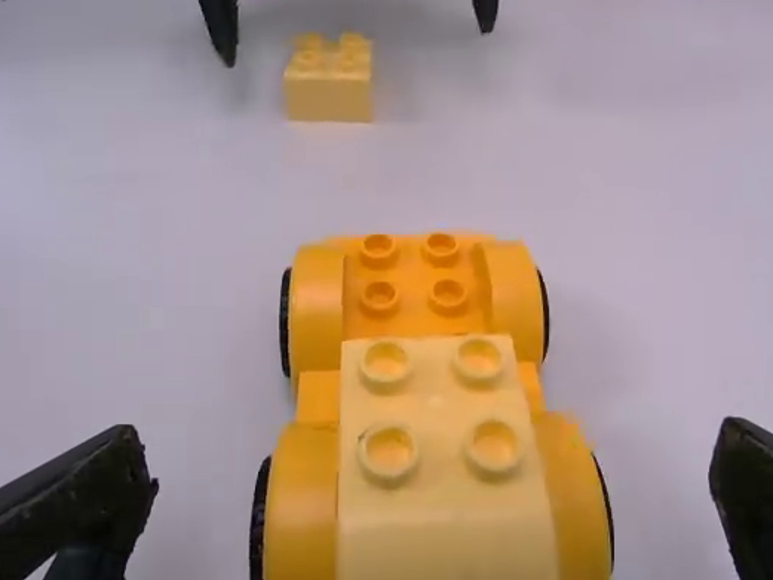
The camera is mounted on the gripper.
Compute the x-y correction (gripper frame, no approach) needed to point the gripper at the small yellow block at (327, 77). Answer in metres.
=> 0.039 m left, 0.033 m up
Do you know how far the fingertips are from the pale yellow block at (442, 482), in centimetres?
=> 0.7 cm
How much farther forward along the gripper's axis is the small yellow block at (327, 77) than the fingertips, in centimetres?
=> 15.3 cm
